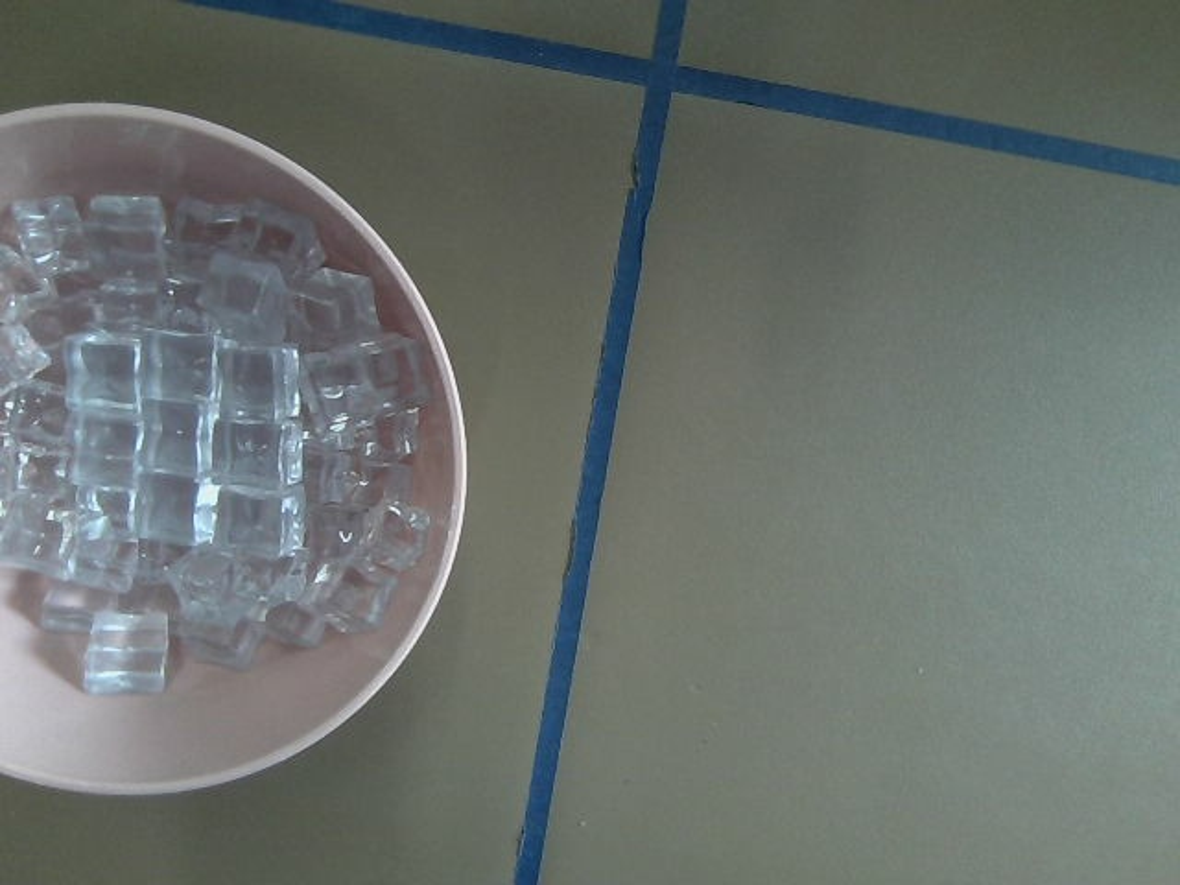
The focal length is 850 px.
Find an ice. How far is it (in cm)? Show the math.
Pixel: (129, 644)
Edge pixels: (125, 613), (125, 692)
Size in pixels = 692 - 613 = 79 px
True size: about 2.7 cm
Distance from the camera = focal length * true size / size in pixels = 850 * 2.7 / 79 = 29.1 cm
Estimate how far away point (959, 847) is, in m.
0.372
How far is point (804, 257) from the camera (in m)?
0.343
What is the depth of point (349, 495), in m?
0.295
